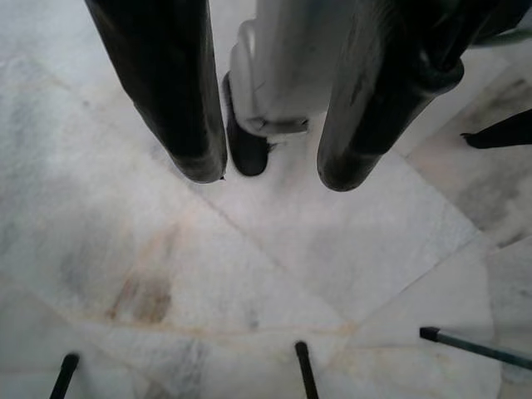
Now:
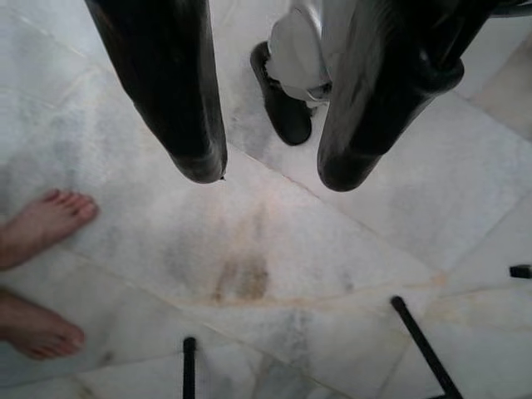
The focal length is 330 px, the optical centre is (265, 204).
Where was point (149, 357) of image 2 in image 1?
[23, 370]
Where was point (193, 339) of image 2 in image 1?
[75, 357]
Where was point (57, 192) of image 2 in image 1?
out of view
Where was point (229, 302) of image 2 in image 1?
[123, 323]
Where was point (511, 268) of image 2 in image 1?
[421, 329]
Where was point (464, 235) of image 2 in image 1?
[379, 290]
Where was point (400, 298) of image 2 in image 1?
[304, 343]
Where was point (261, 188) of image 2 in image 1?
[177, 208]
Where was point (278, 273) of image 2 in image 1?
[181, 299]
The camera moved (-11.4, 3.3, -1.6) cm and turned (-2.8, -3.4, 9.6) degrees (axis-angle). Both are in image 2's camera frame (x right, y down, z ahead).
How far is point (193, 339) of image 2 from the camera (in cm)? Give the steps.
In image 1: (75, 357)
Lens distortion: small
Without the rotation = (75, 357) rotated by (2.8, 3.4, -9.6) degrees = (129, 360)
Disparity in x = 129 - 193 = -64 px
Pixels from centre = 129 - 265 = -136 px
Depth = (focal length * move right - pixels from centre * move ahead) / disparity = (330 * (-11.4) - (-136) * (-1.6)) / (-64) = (-3762 - 217.6) / (-64) = -3979.6 / (-64) = 62.2 cm
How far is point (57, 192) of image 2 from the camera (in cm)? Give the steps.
In image 1: out of view, so can't triangulate
Depth ≈ 58.4 cm
